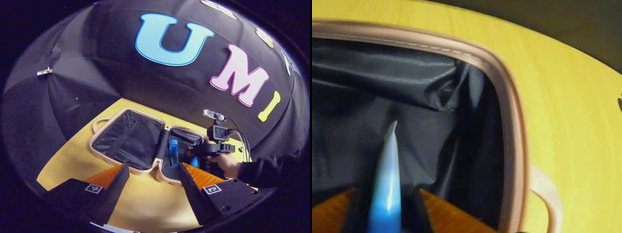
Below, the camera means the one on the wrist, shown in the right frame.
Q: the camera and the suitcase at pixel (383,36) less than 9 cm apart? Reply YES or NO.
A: NO
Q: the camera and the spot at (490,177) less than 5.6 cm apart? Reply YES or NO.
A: NO
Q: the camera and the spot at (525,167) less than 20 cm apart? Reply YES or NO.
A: YES
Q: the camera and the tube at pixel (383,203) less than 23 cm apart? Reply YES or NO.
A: YES
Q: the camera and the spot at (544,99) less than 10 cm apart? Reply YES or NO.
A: NO
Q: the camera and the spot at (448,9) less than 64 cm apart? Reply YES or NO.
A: YES
